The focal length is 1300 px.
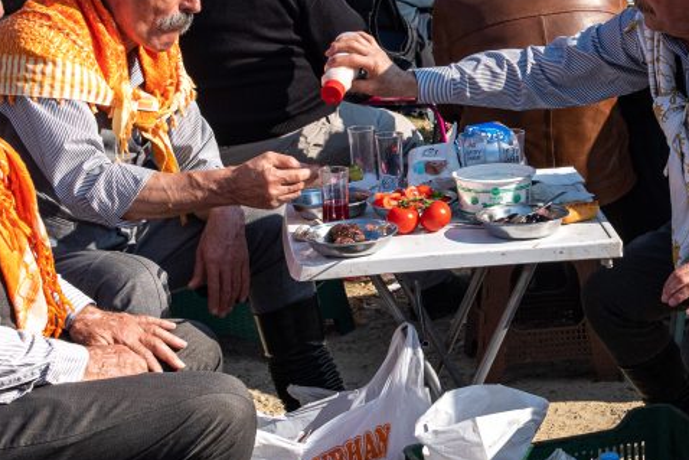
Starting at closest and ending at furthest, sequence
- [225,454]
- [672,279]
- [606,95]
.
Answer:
[225,454] < [672,279] < [606,95]

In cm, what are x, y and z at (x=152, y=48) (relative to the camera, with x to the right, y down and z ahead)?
(-60, -56, 399)

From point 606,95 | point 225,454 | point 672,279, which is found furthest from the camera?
point 606,95

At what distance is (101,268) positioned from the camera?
3.75 m

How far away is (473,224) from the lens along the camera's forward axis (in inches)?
146

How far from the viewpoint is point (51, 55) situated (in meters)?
3.70

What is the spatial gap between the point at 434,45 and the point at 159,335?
2146mm

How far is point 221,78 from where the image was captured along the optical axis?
4.92m

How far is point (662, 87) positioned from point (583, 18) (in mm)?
1098

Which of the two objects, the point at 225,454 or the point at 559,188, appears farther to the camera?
the point at 559,188

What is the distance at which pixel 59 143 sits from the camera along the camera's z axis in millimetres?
3746

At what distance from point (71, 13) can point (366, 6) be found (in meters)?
2.98

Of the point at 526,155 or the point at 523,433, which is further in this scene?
the point at 526,155

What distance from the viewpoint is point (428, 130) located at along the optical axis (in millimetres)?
7003

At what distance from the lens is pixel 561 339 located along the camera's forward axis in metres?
5.03

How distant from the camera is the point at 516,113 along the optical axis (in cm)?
471

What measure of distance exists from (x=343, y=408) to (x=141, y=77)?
1.25m

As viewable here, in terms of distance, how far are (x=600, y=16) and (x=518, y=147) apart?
3.31 ft

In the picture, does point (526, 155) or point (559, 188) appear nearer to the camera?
point (559, 188)

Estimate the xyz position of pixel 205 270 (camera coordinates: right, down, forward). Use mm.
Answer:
(-439, 127, 4100)

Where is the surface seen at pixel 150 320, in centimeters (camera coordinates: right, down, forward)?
(-51, 24, 341)

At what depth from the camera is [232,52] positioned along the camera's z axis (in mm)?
4859

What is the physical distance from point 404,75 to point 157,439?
176 centimetres
